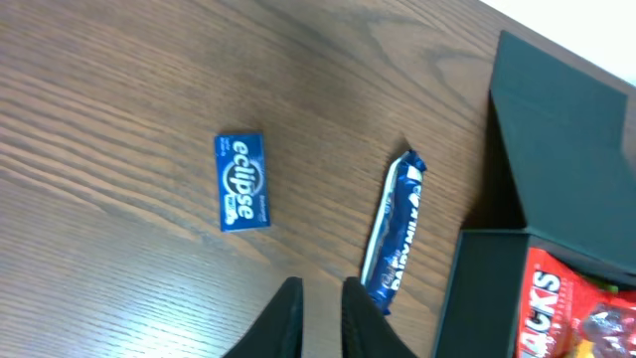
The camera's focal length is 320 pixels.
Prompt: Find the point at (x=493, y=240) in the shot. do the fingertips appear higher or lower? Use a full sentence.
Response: The fingertips are lower in the shot.

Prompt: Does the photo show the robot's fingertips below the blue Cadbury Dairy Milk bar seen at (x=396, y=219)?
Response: Yes.

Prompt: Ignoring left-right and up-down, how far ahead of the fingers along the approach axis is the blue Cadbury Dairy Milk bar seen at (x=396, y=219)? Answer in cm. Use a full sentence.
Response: The approach depth from the fingertips to the blue Cadbury Dairy Milk bar seen at (x=396, y=219) is about 17.1 centimetres.

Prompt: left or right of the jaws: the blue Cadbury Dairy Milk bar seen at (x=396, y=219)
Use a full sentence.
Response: With the gripper as reference, the blue Cadbury Dairy Milk bar seen at (x=396, y=219) sits to the right.

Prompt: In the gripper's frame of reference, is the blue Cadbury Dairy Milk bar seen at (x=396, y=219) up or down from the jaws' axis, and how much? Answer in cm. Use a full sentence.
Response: The up/down offset of the blue Cadbury Dairy Milk bar seen at (x=396, y=219) from the tool axis, in the gripper frame, is 8.6 centimetres down.

